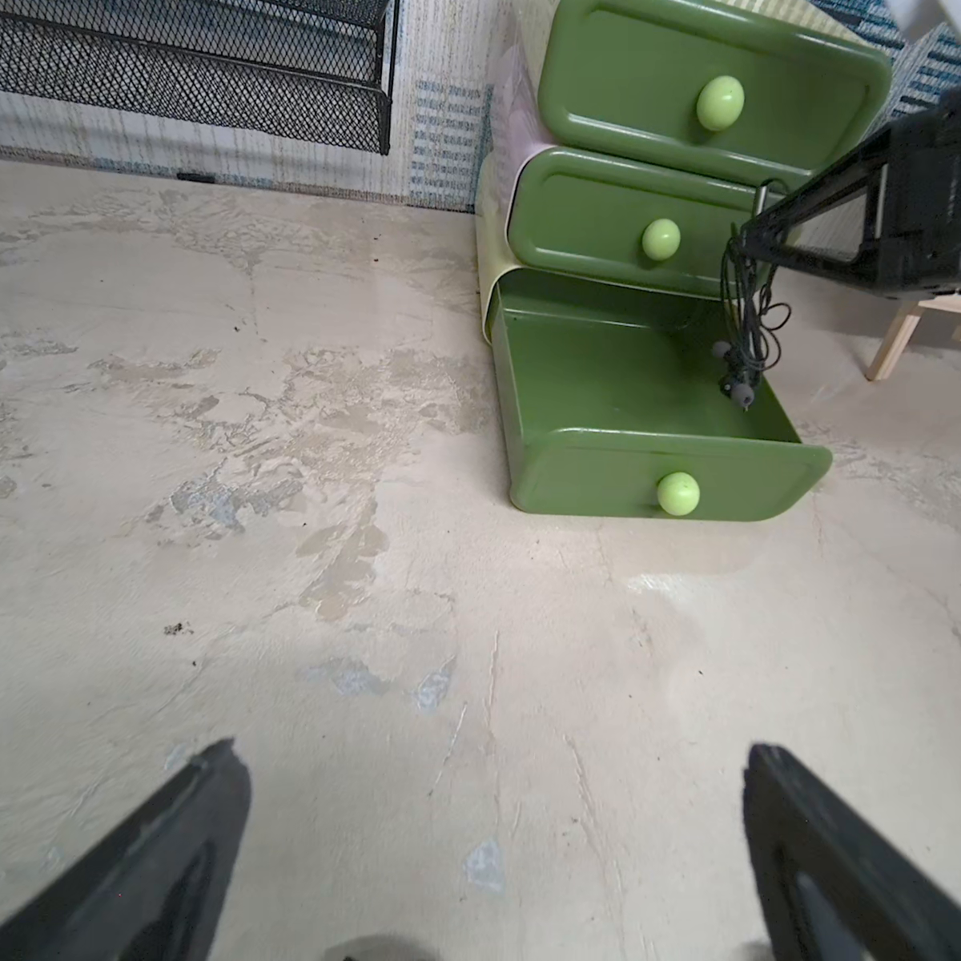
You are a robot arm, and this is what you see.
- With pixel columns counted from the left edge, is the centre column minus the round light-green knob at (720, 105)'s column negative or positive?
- negative
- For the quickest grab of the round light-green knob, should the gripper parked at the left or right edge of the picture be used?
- right
